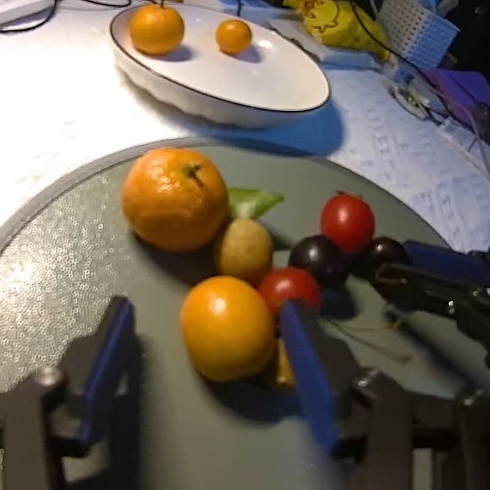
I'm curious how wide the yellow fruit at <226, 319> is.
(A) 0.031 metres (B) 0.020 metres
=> (A)
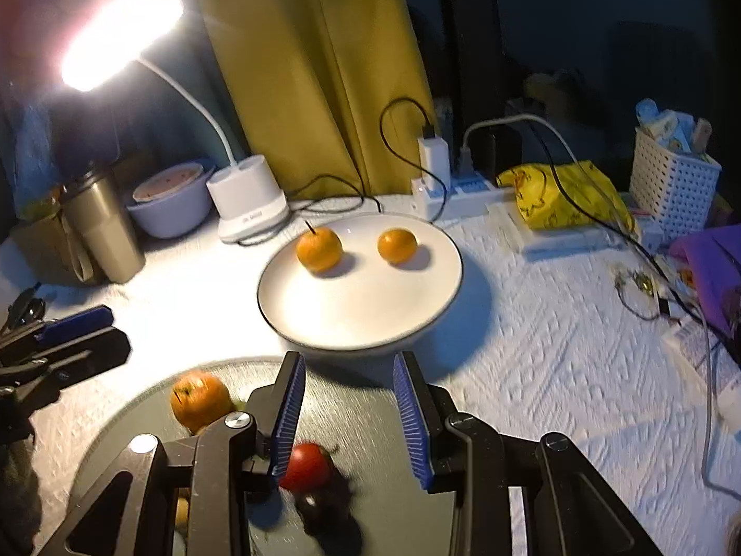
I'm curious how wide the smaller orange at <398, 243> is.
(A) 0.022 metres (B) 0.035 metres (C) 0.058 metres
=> (B)
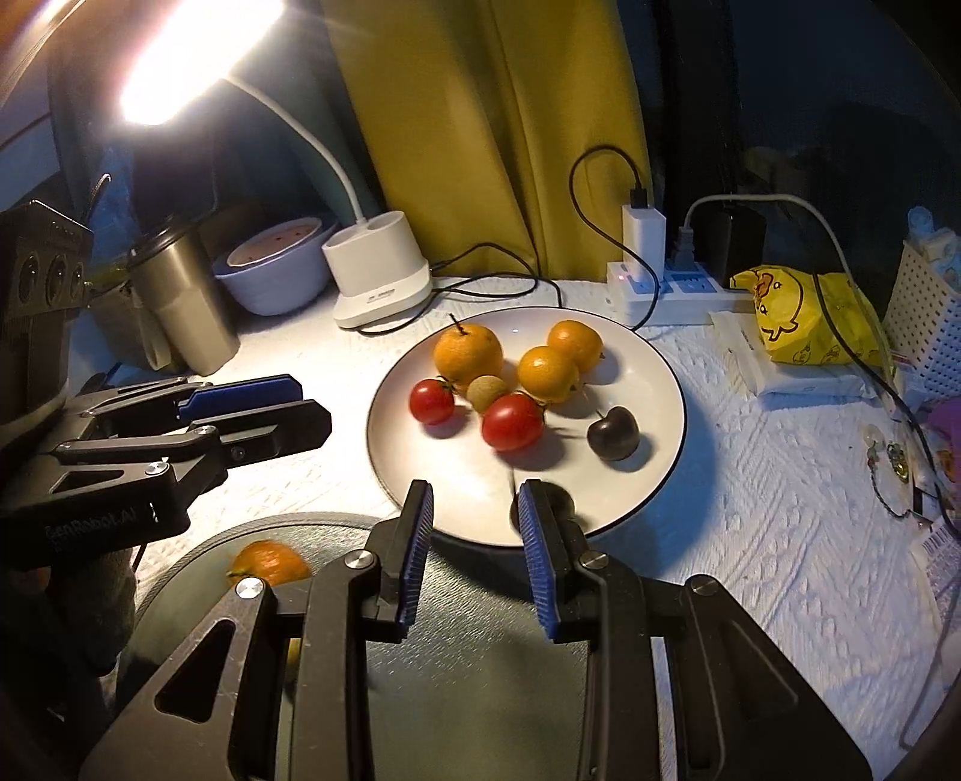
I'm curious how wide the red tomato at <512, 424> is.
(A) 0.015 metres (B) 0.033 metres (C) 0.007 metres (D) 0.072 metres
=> (B)
